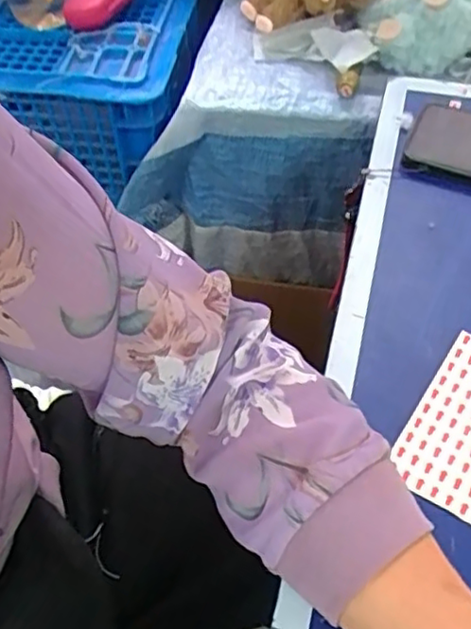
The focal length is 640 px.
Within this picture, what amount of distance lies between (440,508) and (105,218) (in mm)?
242

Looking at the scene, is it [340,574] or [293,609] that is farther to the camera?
[293,609]

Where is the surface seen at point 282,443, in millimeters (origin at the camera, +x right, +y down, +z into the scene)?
(23, 65, 315)

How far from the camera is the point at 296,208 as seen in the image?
698mm

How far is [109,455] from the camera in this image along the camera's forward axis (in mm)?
486

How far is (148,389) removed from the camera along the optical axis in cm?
32.0

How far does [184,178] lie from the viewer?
2.362ft

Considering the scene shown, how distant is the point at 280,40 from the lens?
2.173 feet

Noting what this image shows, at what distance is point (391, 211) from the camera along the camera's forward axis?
50.1 centimetres

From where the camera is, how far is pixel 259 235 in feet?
2.425

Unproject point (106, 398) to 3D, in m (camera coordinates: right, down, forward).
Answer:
(-0.066, 0.043, 0.321)

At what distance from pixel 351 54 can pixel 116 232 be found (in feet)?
1.411

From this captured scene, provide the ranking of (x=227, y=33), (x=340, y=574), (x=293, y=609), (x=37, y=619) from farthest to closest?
(x=227, y=33) → (x=37, y=619) → (x=293, y=609) → (x=340, y=574)

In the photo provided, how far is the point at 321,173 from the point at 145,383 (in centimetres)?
41.2

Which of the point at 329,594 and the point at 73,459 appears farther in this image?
the point at 73,459

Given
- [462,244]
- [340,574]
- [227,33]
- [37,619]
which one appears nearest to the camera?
[340,574]

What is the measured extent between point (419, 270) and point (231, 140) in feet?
0.894

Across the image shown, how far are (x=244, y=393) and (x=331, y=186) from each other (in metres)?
0.392

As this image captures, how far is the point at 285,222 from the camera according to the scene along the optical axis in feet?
2.351

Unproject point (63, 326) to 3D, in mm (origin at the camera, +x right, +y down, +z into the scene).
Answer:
(-77, 6, 285)

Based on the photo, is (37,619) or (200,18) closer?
(37,619)

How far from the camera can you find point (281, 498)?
0.305 metres

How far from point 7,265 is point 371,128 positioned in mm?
441
